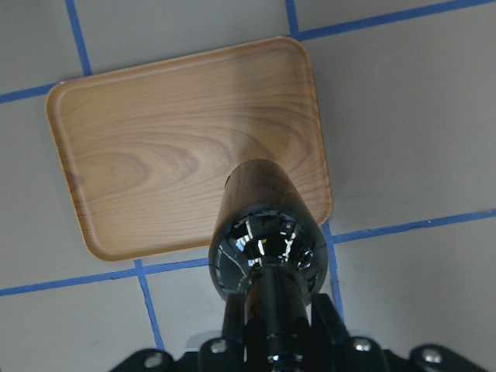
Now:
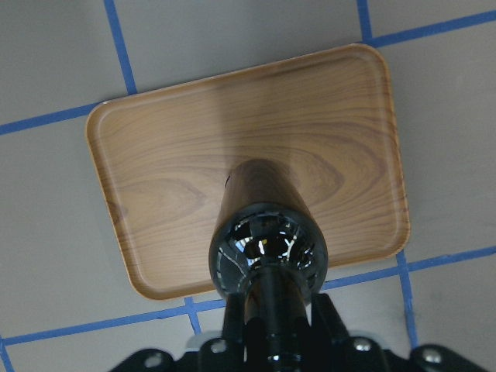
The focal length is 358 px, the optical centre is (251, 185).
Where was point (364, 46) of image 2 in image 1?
[289, 39]
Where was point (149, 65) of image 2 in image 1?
[103, 51]
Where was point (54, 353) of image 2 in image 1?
[18, 308]
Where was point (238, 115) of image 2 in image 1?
[181, 98]
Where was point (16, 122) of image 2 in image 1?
out of view
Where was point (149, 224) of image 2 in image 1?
[103, 193]
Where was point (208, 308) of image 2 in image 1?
[157, 271]
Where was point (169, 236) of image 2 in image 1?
[120, 205]
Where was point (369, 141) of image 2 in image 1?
[296, 124]
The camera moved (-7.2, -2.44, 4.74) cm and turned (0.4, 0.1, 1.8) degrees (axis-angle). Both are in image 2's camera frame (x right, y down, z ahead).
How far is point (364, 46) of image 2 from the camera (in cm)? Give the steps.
Match in image 1: (289, 39)
Lens distortion: small
Without the rotation = (289, 39) rotated by (-0.4, -0.1, -1.8) degrees = (284, 41)
Disparity in x = 284 - 364 = -80 px
Pixels from centre = 284 - 251 = 33 px
Depth = (focal length * move right - pixels from centre * move ahead) / disparity = (358 * (-7.2) - 33 * 4.74) / (-80) = (-2577.6 - 156.42) / (-80) = -2734.02 / (-80) = 34.2 cm
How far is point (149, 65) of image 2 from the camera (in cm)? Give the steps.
Match in image 1: (103, 51)
Lens distortion: small
Without the rotation = (103, 51) rotated by (-0.4, -0.1, -1.8) degrees = (99, 58)
Disparity in x = 99 - 149 = -50 px
Pixels from centre = 99 - 251 = -152 px
Depth = (focal length * move right - pixels from centre * move ahead) / disparity = (358 * (-7.2) - (-152) * 4.74) / (-50) = (-2577.6 - (-720.48)) / (-50) = -1857.12 / (-50) = 37.1 cm
